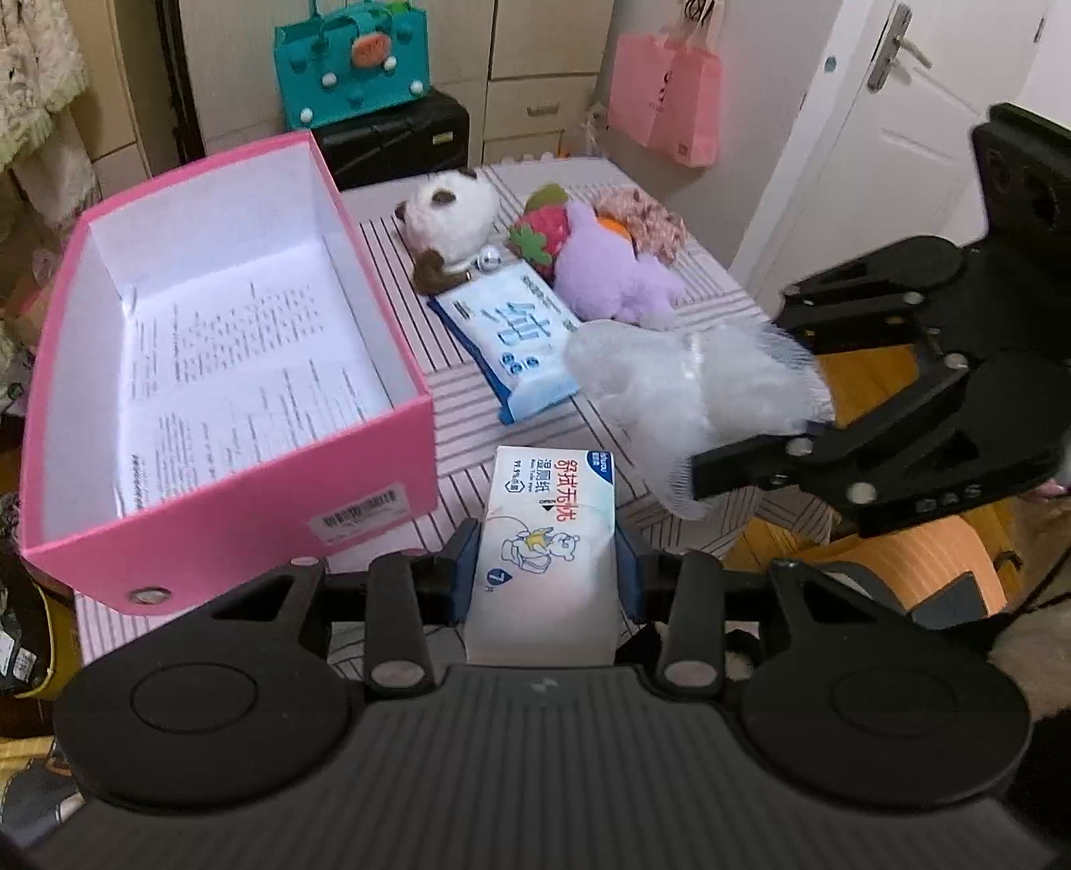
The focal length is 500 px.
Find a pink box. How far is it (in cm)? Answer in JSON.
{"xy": [232, 400], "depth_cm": 29.1}
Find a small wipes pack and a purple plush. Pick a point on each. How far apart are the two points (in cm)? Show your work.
Small wipes pack: pixel (507, 318), depth ≈ 33.6 cm
Purple plush: pixel (600, 276), depth ≈ 35.4 cm
Offset in the image plane ≈ 7.5 cm
Depth offset = 35.4 − 33.6 = 1.8 cm
Total distance = √(offset in the image plane² + depth offset²) = √(7.5² + 1.8²) = 7.7 cm
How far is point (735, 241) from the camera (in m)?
1.000
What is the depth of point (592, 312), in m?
0.364
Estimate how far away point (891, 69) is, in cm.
63.6
